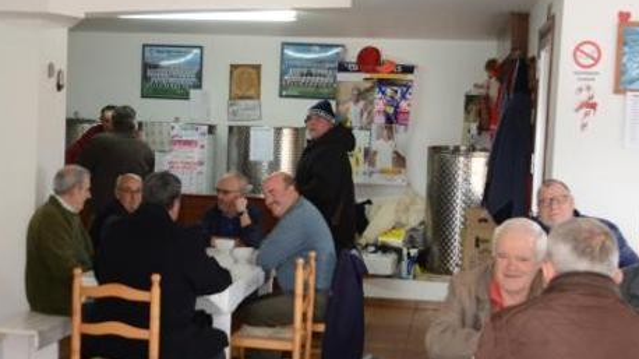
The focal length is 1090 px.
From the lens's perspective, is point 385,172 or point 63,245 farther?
point 385,172

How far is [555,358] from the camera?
2.47 metres

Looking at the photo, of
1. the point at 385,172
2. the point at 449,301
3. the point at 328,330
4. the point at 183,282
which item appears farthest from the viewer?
the point at 385,172

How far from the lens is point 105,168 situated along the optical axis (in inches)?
305

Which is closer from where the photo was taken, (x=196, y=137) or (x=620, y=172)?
(x=620, y=172)

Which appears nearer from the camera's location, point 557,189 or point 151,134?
point 557,189

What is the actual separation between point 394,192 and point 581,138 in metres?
4.60

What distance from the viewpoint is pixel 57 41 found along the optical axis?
6686mm

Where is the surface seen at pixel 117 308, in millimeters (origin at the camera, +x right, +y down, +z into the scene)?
(-930, 592, 4986)

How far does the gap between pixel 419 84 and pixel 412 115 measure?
0.31 metres

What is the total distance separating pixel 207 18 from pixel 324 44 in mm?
2516

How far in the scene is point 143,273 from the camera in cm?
497

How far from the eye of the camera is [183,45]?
11033 mm

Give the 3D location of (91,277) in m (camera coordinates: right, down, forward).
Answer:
(-1.21, 0.52, 5.73)

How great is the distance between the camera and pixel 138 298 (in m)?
4.74

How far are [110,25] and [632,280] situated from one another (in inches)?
287

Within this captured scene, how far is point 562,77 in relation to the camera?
6.28m

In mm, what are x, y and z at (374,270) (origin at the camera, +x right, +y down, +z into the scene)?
(492, 814, 9833)

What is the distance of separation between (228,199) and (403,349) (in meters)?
1.77

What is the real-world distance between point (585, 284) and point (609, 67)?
3909 millimetres

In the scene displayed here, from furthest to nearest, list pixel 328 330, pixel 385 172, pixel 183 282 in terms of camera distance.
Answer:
pixel 385 172
pixel 328 330
pixel 183 282

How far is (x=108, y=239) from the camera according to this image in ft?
16.5

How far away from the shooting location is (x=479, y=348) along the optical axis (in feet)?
8.76
